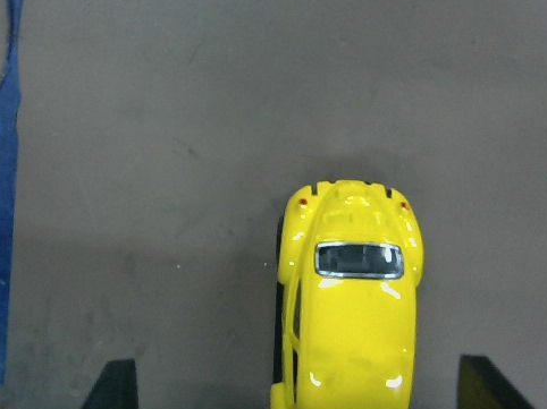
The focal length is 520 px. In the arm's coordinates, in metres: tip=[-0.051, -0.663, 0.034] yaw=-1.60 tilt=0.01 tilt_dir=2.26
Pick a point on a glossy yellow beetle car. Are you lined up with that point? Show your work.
Glossy yellow beetle car: at (350, 240)
Going straight down, the gripper lands at: (295, 374)
Error right in the image: about 0.018 m
Error up in the image: about 0.040 m
Image right, in the arm's axes = (cos(yaw), sin(yaw)) = (cos(-1.60), sin(-1.60)) = (-0.029, -1.000)
Image up, in the arm's axes = (-sin(yaw), cos(yaw)) = (1.000, -0.029)
Move = error right * image right + error up * image up = 0.018 * (-0.029, -1.000) + 0.040 * (1.000, -0.029) = (0.039, -0.019) m
Goal = tip + move = (-0.051, -0.663) + (0.039, -0.019) = (-0.012, -0.682) m
Length of the move = sqrt(0.039^2 + (-0.019)^2) = 0.043 m
Lined up (within 0.02 m)? 0.043 >= 0.02, so no
